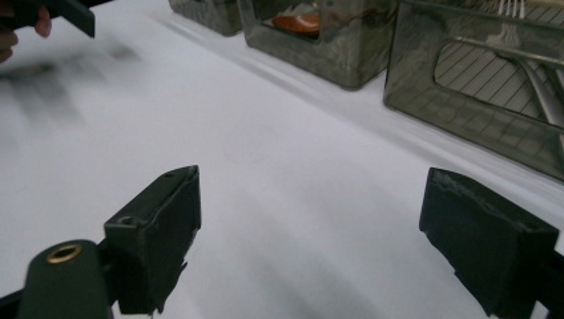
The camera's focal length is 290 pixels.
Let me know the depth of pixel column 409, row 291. 12.8 cm
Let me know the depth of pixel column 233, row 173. 18.9 cm
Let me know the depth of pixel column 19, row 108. 28.2 cm
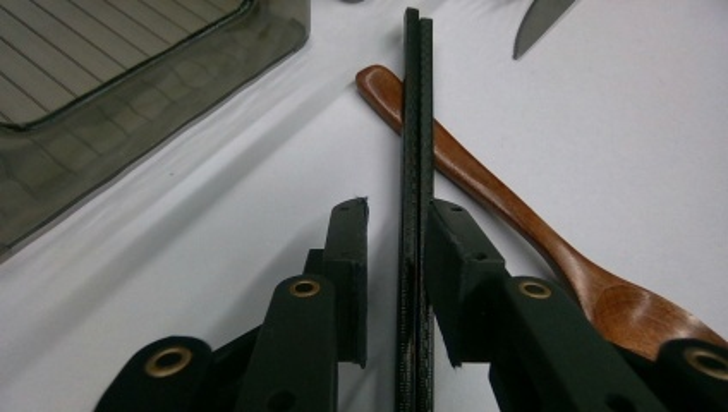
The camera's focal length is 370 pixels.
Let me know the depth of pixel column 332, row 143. 14.8 cm
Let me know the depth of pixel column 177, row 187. 13.1 cm
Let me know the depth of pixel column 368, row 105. 15.9 cm
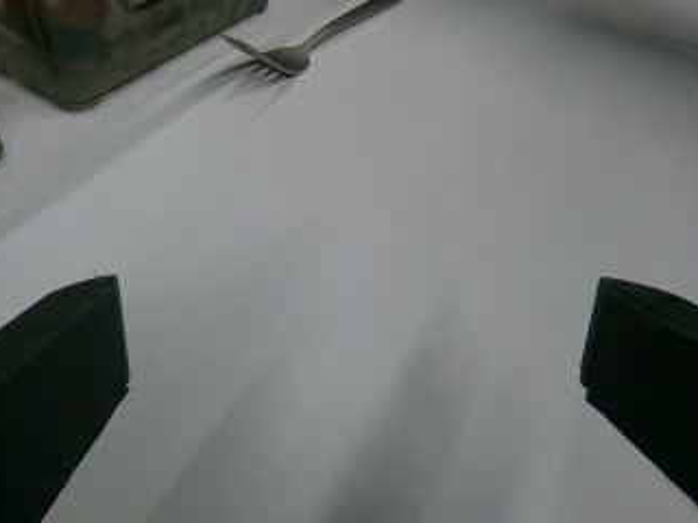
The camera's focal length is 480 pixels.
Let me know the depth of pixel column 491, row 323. 17.2 cm
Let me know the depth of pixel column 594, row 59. 32.8 cm
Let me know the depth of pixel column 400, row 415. 14.3 cm
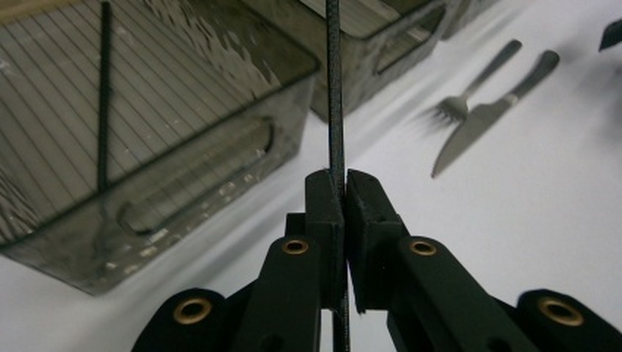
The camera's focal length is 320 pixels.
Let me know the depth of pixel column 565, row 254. 22.0 cm
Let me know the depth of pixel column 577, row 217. 23.6 cm
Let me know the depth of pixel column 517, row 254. 21.5 cm
